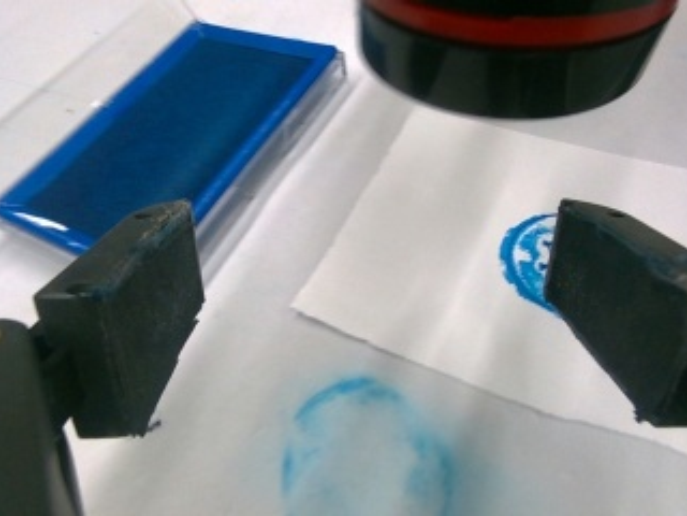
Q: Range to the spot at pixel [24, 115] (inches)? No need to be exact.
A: Somewhere near 10 in.
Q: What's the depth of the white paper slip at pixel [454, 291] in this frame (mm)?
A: About 151 mm from the camera.
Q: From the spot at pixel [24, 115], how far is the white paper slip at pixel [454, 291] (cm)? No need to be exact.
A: Somewhere around 24 cm.
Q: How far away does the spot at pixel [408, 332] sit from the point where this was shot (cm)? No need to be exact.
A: That's 15 cm.
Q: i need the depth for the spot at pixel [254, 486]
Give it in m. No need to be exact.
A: Roughly 0.13 m from the viewpoint.
